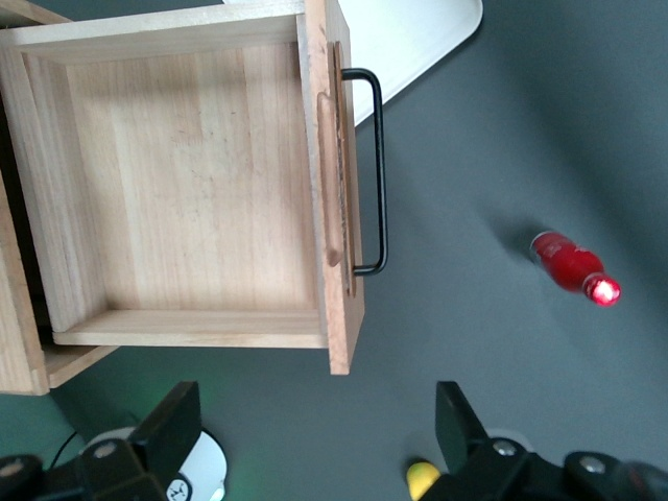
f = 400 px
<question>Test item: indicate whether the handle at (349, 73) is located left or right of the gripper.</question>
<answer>right</answer>
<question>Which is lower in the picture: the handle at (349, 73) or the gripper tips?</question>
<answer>the gripper tips</answer>
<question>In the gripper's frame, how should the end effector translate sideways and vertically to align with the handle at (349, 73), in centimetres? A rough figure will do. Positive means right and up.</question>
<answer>2, 17</answer>
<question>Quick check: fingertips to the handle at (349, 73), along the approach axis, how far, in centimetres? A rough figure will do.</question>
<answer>18</answer>
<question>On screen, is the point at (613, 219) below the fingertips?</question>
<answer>no</answer>
